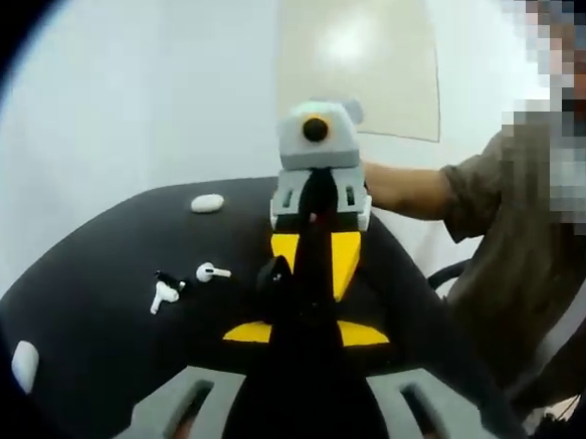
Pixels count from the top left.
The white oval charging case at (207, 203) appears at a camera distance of 363 millimetres.
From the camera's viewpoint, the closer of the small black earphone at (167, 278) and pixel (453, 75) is the small black earphone at (167, 278).
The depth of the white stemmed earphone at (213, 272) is 181 millimetres.
